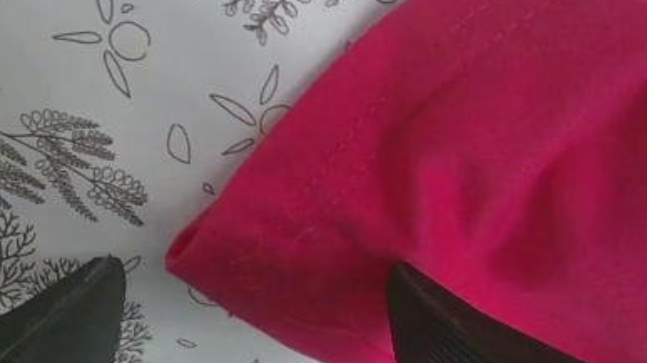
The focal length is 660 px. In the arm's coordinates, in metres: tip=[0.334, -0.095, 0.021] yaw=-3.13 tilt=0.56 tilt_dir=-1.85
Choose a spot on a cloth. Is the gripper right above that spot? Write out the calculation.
Cloth: pixel (565, 136)
Spot straight below the gripper: (248, 276)
Error right in the image ≈ 0.055 m
Error up in the image ≈ 0.036 m
Image right, in the arm's axes = (cos(yaw), sin(yaw)) = (cos(-3.13), sin(-3.13)) = (-1.000, -0.012)
Image up, in the arm's axes = (-sin(yaw), cos(yaw)) = (0.012, -1.000)
Move = error right × image right + error up × image up = 0.055 × (-1.000, -0.012) + 0.036 × (0.012, -1.000) = (-0.055, -0.037) m
Target = tip + move = (0.334, -0.095) + (-0.055, -0.037) = (0.279, -0.132) m
Distance to move = √((-0.055)² + (-0.037)²) = 0.066 m
Lined up (within 0.02 m)? 0.066 ≥ 0.02, so no
